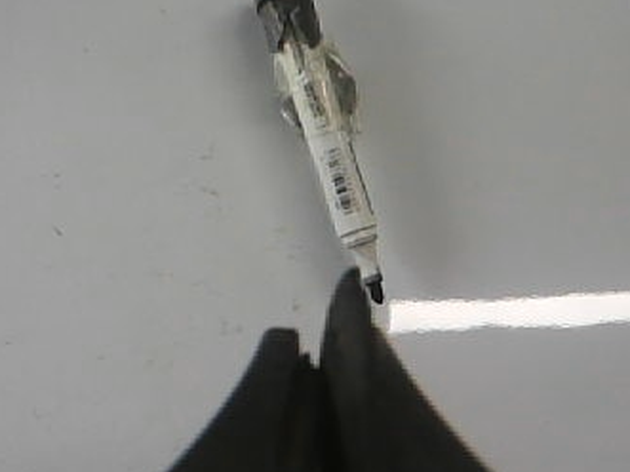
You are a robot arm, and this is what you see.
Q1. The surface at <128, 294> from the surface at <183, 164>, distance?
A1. 5.2 centimetres.

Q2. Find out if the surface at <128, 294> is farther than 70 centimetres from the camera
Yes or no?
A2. No.

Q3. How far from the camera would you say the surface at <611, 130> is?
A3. 35.2 centimetres.

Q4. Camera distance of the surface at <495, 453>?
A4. 33.6 centimetres.

